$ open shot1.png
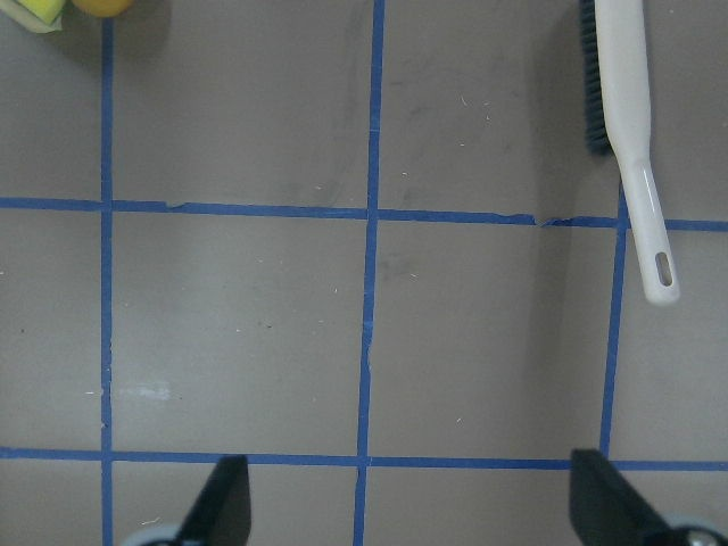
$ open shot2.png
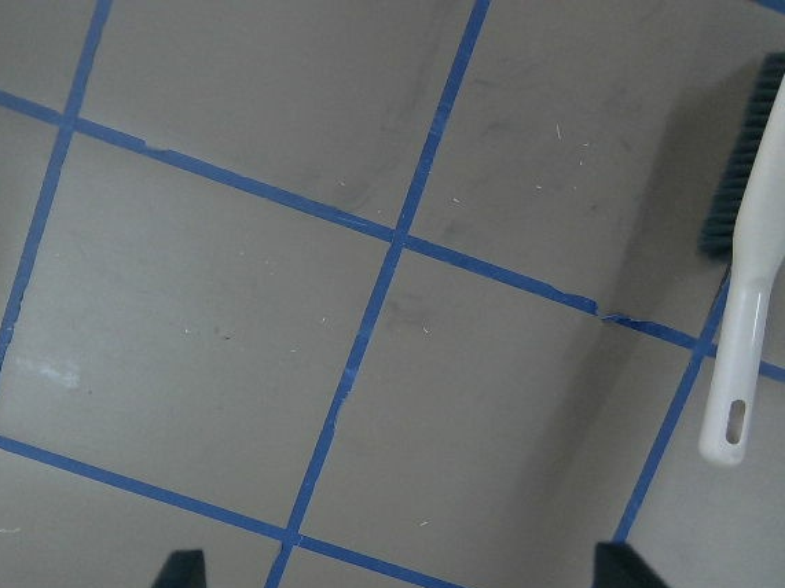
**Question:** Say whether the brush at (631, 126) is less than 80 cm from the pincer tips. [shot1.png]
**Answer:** Yes.

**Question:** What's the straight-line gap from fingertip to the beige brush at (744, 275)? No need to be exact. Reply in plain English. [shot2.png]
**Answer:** My estimate: 35 cm.

